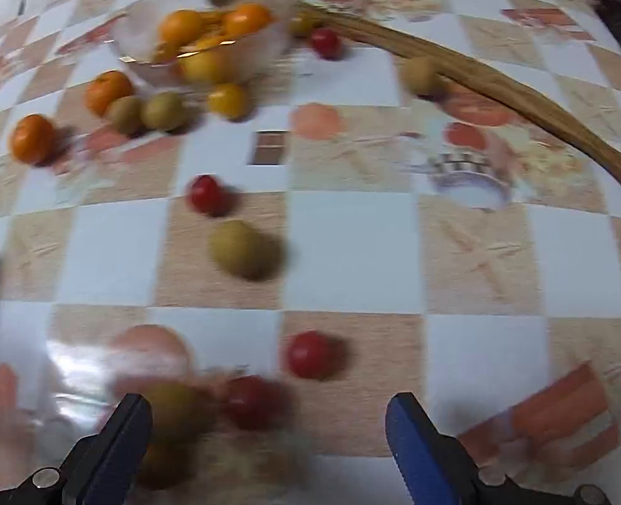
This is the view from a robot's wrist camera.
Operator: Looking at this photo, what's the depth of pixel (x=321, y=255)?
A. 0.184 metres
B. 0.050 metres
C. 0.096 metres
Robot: A
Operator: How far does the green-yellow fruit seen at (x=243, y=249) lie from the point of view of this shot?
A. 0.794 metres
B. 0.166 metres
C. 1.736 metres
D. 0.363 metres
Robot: B
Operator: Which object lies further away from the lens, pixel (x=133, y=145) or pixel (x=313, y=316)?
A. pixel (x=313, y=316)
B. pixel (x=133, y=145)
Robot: B
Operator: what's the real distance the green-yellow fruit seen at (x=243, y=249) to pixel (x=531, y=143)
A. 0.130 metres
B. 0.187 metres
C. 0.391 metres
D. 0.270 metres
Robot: B
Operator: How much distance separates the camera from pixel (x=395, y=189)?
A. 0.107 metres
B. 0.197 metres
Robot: B
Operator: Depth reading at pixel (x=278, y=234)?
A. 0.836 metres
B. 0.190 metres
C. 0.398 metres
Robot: B
